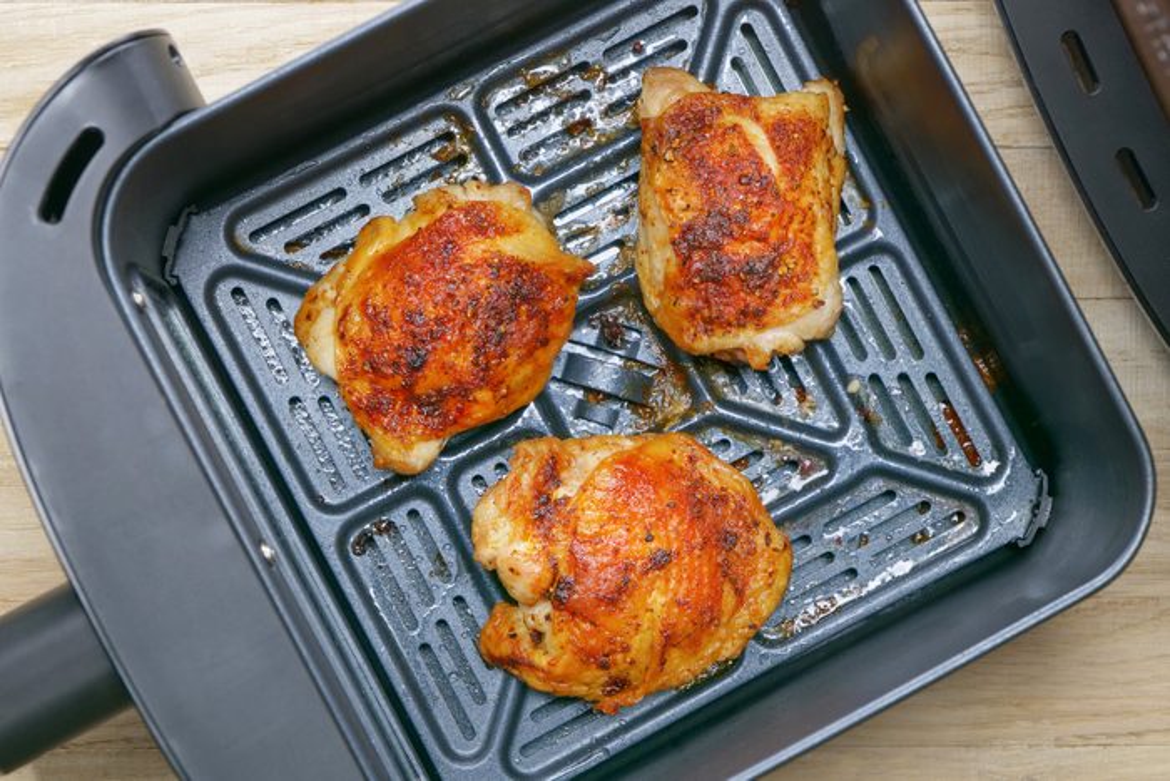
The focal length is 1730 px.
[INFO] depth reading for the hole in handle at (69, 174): 53 centimetres
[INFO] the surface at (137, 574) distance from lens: 51 centimetres
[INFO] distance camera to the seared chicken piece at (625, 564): 56 centimetres
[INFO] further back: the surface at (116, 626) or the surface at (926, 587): The surface at (926, 587)
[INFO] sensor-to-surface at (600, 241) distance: 61 centimetres
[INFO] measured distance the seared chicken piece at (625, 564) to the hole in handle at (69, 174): 21 centimetres
